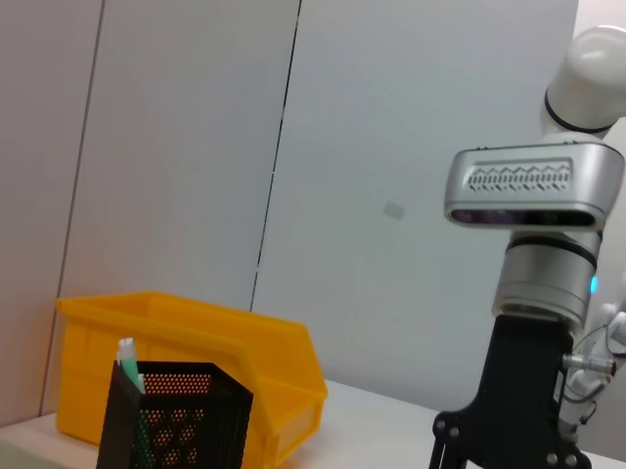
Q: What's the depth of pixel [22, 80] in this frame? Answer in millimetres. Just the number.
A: 491
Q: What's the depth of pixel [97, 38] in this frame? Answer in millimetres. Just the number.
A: 562
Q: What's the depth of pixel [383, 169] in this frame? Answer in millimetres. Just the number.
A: 898
